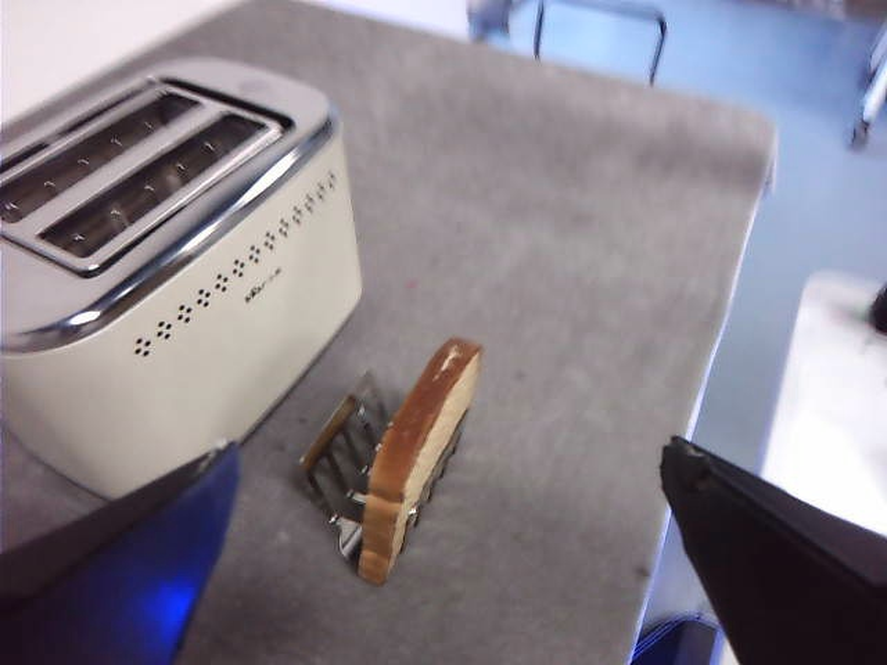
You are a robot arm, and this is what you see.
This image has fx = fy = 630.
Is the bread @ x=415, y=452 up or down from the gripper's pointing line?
Go down.
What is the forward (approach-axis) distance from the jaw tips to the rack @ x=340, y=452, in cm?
Roughly 26.8cm.
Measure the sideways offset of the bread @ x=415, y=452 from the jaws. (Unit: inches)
Around 0.7in to the left.
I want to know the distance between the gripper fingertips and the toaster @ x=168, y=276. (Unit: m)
I estimate 0.233m.
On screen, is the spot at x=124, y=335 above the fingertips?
Yes.
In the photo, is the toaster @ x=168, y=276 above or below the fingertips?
In the photo, the toaster @ x=168, y=276 is above the fingertips.
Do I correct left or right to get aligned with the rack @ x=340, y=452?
I'd say left.
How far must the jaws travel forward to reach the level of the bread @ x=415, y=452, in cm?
12.1cm ahead.
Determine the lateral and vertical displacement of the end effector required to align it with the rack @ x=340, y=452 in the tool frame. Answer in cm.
You'd move 8.0cm to the left and 16.0cm down.
